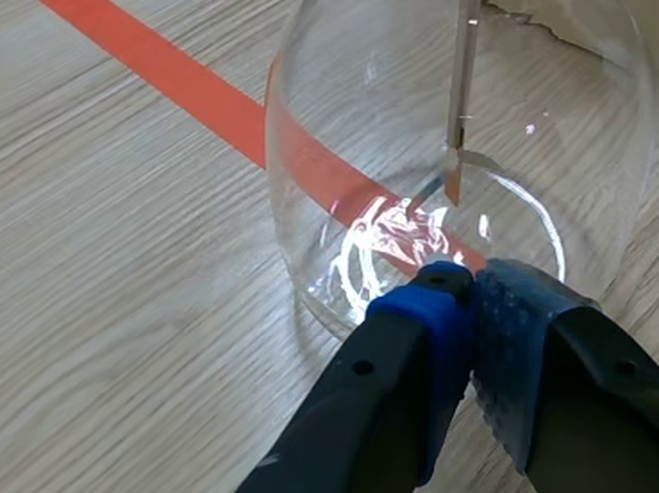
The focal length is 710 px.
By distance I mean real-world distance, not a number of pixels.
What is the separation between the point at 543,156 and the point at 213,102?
15.0 cm

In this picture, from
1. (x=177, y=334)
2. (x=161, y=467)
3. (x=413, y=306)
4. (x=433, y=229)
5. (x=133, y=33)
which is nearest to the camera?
(x=413, y=306)

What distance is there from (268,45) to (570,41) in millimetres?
169

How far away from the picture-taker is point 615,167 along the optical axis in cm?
15.6

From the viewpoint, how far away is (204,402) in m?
0.191

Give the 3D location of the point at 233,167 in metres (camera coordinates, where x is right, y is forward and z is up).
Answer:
(-0.032, 0.242, 0.027)

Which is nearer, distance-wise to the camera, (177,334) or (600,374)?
(600,374)

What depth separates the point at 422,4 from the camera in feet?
0.415

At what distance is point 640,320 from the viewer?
192 mm

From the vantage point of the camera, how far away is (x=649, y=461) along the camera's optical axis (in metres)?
0.075

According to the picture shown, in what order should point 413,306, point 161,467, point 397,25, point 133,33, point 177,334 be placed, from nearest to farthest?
point 413,306 → point 397,25 → point 161,467 → point 177,334 → point 133,33

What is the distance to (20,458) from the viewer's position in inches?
7.40

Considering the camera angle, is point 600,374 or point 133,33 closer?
point 600,374

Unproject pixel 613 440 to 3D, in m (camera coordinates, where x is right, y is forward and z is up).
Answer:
(0.035, 0.082, -0.024)

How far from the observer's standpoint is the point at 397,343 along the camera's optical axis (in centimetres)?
9.8

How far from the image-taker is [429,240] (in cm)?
15.4

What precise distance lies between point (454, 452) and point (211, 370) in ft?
0.229

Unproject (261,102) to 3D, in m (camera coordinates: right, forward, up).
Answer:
(-0.024, 0.261, 0.052)

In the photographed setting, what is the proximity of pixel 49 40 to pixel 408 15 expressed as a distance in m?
0.211

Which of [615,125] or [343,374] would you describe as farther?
[615,125]

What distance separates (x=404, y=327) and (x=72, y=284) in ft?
0.479

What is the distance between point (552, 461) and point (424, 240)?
6.5 centimetres

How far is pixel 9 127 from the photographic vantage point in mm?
265
